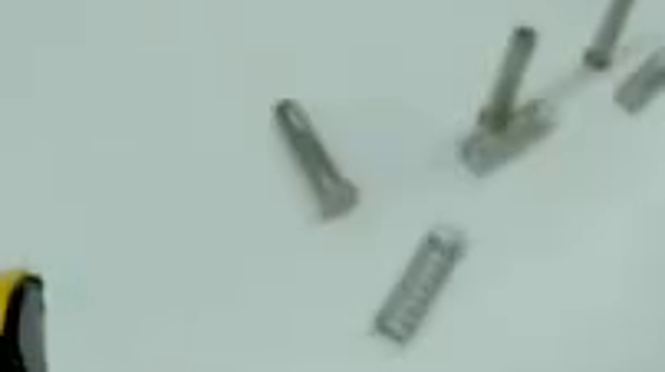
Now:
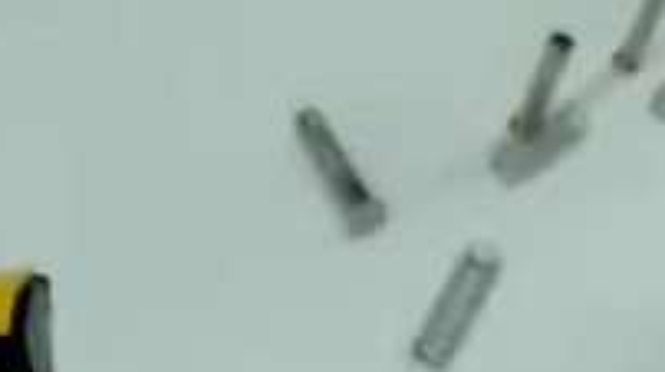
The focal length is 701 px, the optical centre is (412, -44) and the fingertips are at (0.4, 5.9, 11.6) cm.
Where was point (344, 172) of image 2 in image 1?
[318, 161]
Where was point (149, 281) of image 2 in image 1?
[129, 267]
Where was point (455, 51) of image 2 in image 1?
[428, 48]
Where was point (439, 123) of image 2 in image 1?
[411, 116]
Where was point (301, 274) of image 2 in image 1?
[272, 258]
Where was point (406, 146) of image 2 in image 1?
[378, 138]
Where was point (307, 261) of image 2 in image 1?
[279, 245]
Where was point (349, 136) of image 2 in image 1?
[324, 127]
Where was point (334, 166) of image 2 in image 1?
[309, 155]
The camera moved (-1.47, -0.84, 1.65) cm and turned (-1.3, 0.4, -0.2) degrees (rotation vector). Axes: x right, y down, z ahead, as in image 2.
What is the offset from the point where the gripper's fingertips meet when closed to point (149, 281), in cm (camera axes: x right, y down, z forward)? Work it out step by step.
Same point in image 1: (129, 267)
Lens distortion: too large to triangulate
Estimated depth ≈ 22.0 cm
Right of the camera ≈ -9.5 cm
Down from the camera ≈ 11.7 cm
From the fingertips = (right, down, depth) - fingertips = (-9.5, 11.7, 22.0) - (0.4, 5.9, 11.6) = (-9.9, 5.8, 10.4) cm
Is that point where the fingertips would close? no
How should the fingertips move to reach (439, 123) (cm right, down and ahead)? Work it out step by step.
Same point in image 1: (411, 116)
Lens distortion: small
Without the rotation = (411, 116) rotated by (1.3, -0.4, 0.2) degrees = (406, 99)
Shift in x = 406 - 439 = -33 px
Pixels from centre = 406 - 412 = -6 px
Depth = (focal length * move right - pixels from centre * move ahead) / shift = (701 * (-1.47) - (-6) * 1.65) / (-33) = (-1030.47 - (-9.9)) / (-33) = -1020.57 / (-33) = 30.9 cm
Right of the camera = (x - centre x) * depth / focal length = (439 - 412) * 30.9 / 701 = 1.2 cm
Down from the camera = (y - centre y) * depth / focal length = (123 - (-44)) * 30.9 / 701 = 7.4 cm
From the fingertips = (right, down, depth) - fingertips = (1.2, 7.4, 30.9) - (0.4, 5.9, 11.6) = (0.8, 1.5, 19.3) cm
Is that point where the fingertips would close? no
